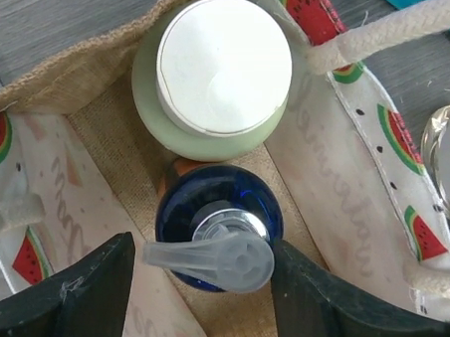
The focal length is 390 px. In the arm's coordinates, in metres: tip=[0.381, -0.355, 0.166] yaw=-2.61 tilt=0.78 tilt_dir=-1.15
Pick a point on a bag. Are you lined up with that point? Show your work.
Bag: pixel (37, 80)
Spot straight below the gripper: (200, 243)
Error right in the image ≈ -0.058 m
Error up in the image ≈ 0.059 m
Image right, in the arm's axes = (cos(yaw), sin(yaw)) = (cos(-2.61), sin(-2.61)) = (-0.862, -0.507)
Image up, in the arm's axes = (-sin(yaw), cos(yaw)) = (0.507, -0.862)
Move = error right × image right + error up × image up = -0.058 × (-0.862, -0.507) + 0.059 × (0.507, -0.862) = (0.080, -0.021) m
Goal = tip + move = (0.381, -0.355) + (0.080, -0.021) = (0.461, -0.376) m
Distance to move = √(0.080² + (-0.021)²) = 0.083 m
Lined up (within 0.02 m)? 0.083 ≥ 0.02, so no
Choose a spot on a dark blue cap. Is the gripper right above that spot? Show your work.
Dark blue cap: pixel (178, 206)
Spot straight below the gripper: (200, 243)
Error right in the image ≈ -0.009 m
Error up in the image ≈ 0.013 m
Image right, in the arm's axes = (cos(yaw), sin(yaw)) = (cos(-2.61), sin(-2.61)) = (-0.862, -0.507)
Image up, in the arm's axes = (-sin(yaw), cos(yaw)) = (0.507, -0.862)
Move = error right × image right + error up × image up = -0.009 × (-0.862, -0.507) + 0.013 × (0.507, -0.862) = (0.014, -0.007) m
Goal = tip + move = (0.381, -0.355) + (0.014, -0.007) = (0.395, -0.362) m
Distance to move = √(0.014² + (-0.007)²) = 0.016 m
Lined up (within 0.02 m)? 0.016 < 0.02, so yes
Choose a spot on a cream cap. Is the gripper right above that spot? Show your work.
Cream cap: pixel (224, 64)
Spot straight below the gripper: (200, 243)
Error right in the image ≈ 0.006 m
Error up in the image ≈ 0.064 m
Image right, in the arm's axes = (cos(yaw), sin(yaw)) = (cos(-2.61), sin(-2.61)) = (-0.862, -0.507)
Image up, in the arm's axes = (-sin(yaw), cos(yaw)) = (0.507, -0.862)
Move = error right × image right + error up × image up = 0.006 × (-0.862, -0.507) + 0.064 × (0.507, -0.862) = (0.027, -0.058) m
Goal = tip + move = (0.381, -0.355) + (0.027, -0.058) = (0.408, -0.413) m
Distance to move = √(0.027² + (-0.058)²) = 0.064 m
Lined up (within 0.02 m)? 0.064 ≥ 0.02, so no
